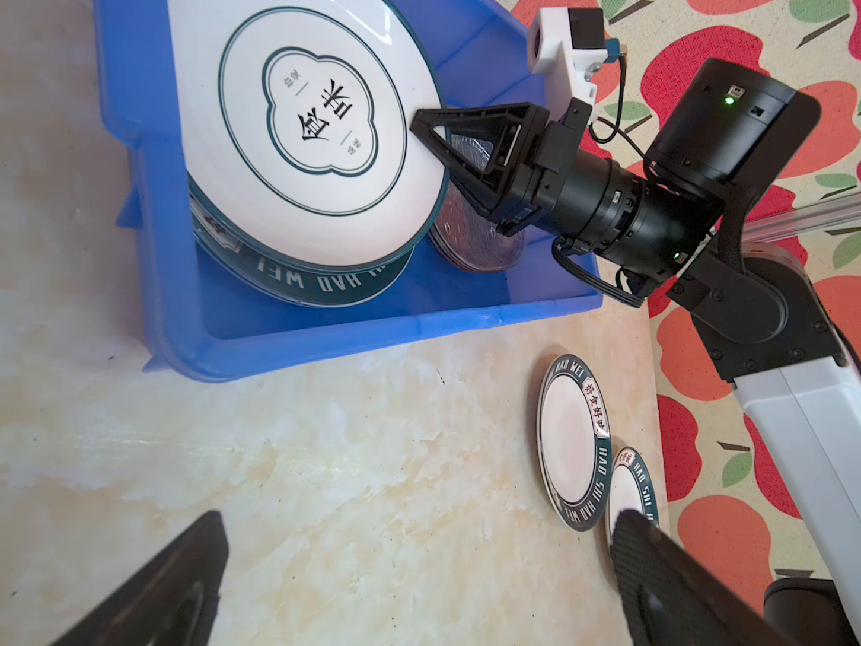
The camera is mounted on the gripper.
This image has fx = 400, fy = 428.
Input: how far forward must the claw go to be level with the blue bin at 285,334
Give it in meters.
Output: I'd say 0.067 meters.
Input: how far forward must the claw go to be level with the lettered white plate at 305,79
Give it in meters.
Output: I'd say 0.210 meters.
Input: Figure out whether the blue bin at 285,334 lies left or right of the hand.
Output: Left, that's it.
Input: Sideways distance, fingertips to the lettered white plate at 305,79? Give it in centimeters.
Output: 6.7 centimeters left.
